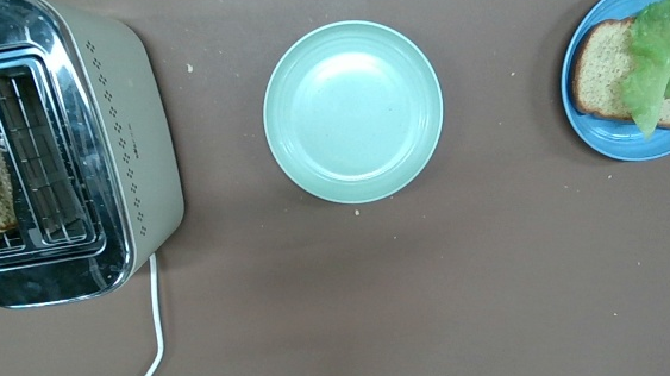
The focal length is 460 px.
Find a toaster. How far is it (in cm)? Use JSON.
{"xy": [123, 127], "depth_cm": 39.8}
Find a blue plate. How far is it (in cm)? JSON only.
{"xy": [609, 139], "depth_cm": 53.8}
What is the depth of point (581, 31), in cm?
50.5
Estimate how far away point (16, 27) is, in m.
0.330
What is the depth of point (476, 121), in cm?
53.9
